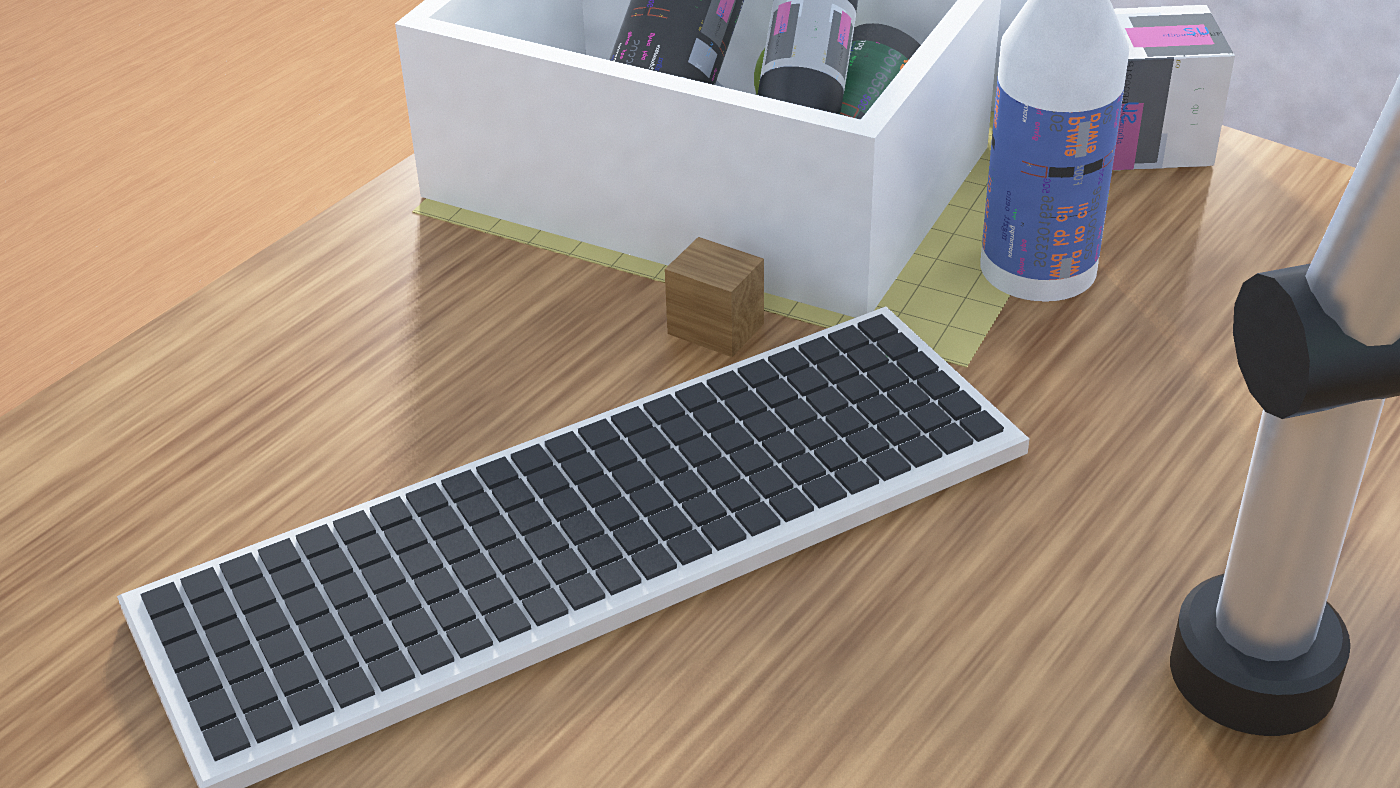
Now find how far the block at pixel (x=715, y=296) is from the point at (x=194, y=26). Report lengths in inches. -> 89.0
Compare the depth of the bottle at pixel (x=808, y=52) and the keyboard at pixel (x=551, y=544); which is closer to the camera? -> keyboard
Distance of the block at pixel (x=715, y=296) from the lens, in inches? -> 38.2
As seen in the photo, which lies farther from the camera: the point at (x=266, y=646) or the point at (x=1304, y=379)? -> point at (x=266, y=646)
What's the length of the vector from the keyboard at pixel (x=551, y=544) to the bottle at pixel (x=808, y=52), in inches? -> 12.7
